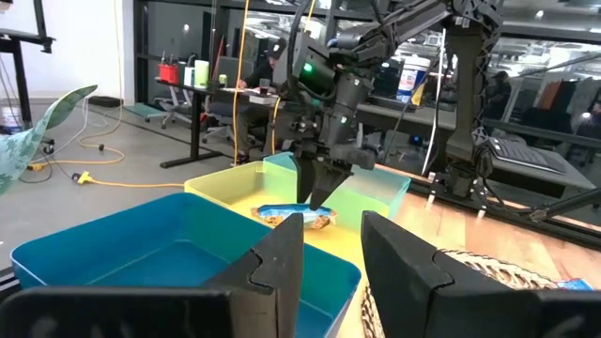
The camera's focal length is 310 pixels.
the spot at [466, 220] depth (m) = 0.6
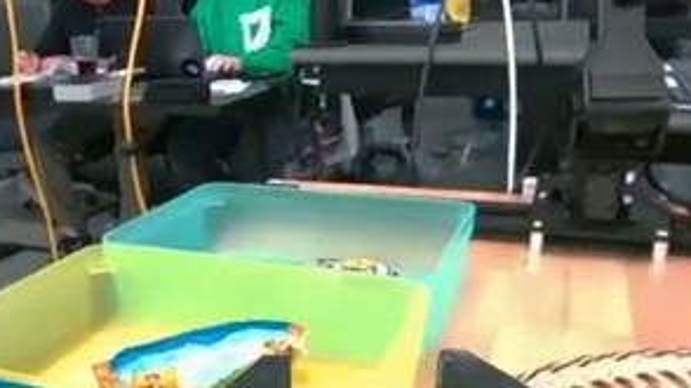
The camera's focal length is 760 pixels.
the spot at [271, 323] depth (m) = 0.5
